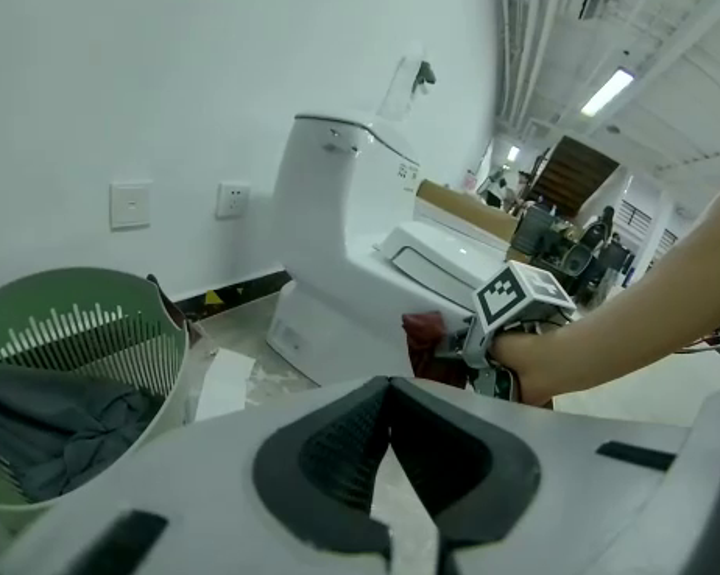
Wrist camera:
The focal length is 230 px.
The vector from the toilet seen at (359, 271) to the red cloth seen at (426, 343) has a length of 16.4 cm.
The red cloth seen at (426, 343) sits 34.4 cm from the camera.
The toilet seen at (359, 271) appears at a camera distance of 40.7 cm.
Straight-line distance, the surface at (240, 388) to the surface at (309, 310): 25.7 cm.
